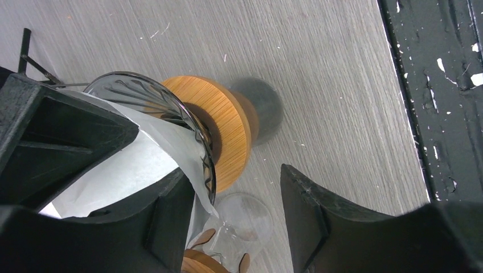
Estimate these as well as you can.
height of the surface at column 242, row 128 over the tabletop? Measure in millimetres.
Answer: 144 mm.
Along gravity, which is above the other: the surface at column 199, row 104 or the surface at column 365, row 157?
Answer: The surface at column 199, row 104.
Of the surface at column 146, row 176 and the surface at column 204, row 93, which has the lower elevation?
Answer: The surface at column 204, row 93.
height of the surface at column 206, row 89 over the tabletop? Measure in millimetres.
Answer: 145 mm.
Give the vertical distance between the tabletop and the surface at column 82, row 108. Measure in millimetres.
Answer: 224 mm.
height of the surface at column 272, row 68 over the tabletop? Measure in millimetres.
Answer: 0 mm.
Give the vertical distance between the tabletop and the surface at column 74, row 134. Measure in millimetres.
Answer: 226 mm.
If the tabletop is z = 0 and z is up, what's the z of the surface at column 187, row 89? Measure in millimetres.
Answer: 145 mm.
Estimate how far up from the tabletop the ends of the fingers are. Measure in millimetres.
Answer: 176 mm.
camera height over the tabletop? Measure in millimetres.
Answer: 303 mm.
